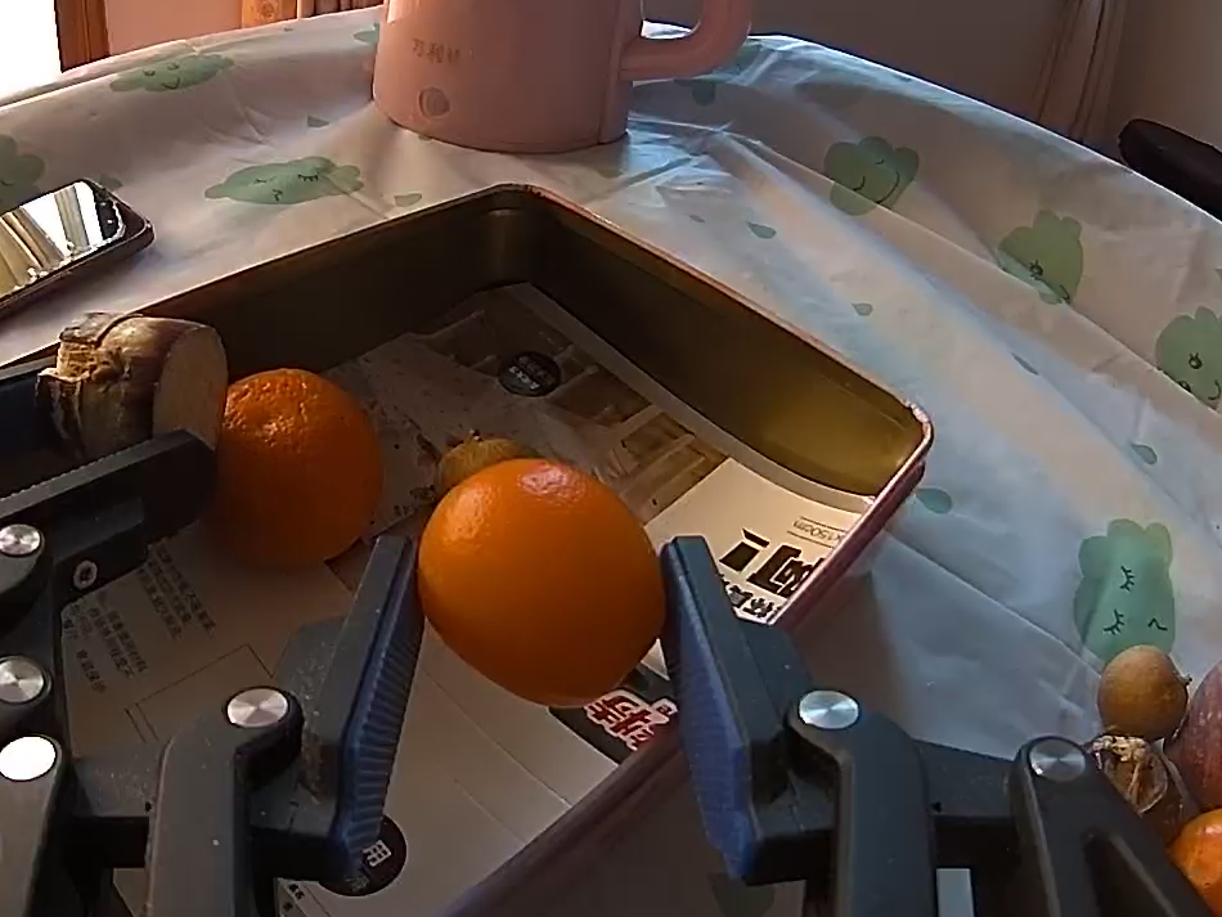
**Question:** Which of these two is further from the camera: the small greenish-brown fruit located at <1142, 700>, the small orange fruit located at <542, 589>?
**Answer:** The small greenish-brown fruit.

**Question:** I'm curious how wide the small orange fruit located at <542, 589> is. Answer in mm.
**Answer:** About 36 mm.

